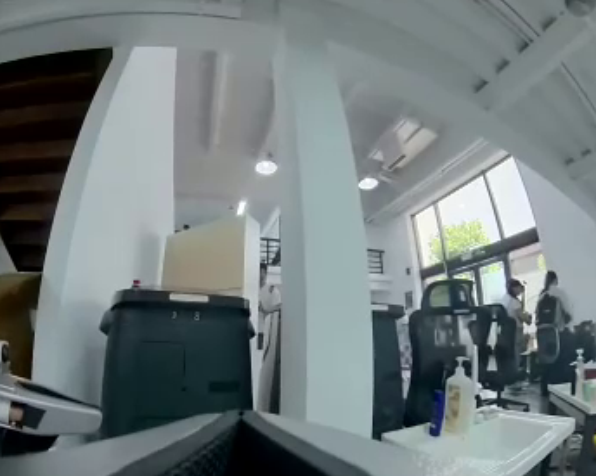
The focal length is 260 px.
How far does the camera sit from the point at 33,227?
1.649m

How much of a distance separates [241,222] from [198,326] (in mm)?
1391

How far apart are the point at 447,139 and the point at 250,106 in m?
3.873

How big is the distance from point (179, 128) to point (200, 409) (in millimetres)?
5505

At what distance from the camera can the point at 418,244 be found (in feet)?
20.946

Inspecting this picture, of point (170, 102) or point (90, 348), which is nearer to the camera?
point (90, 348)

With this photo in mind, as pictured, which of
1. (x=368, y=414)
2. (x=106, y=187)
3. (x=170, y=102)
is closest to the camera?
(x=368, y=414)

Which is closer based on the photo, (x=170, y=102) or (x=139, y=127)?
(x=139, y=127)

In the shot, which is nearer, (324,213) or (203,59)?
(324,213)

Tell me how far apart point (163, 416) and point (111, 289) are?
75.4 centimetres

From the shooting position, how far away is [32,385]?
0.492 feet

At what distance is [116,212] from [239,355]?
0.966 m

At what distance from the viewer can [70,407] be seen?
0.440ft

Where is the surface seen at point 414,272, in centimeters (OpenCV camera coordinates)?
(273.7, 73.5, 605.3)

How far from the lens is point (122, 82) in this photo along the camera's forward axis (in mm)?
1030

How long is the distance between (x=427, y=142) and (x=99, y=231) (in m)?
6.094

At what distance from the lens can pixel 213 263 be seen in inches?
80.61

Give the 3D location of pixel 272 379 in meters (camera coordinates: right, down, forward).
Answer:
(-0.098, 0.652, 1.094)

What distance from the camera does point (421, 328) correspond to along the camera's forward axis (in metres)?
1.209

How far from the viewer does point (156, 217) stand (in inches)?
90.17

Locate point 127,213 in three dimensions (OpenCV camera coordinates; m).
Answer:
(-0.972, -0.175, 1.332)

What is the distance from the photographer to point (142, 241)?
1748 millimetres

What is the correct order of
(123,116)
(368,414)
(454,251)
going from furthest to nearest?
(454,251), (123,116), (368,414)
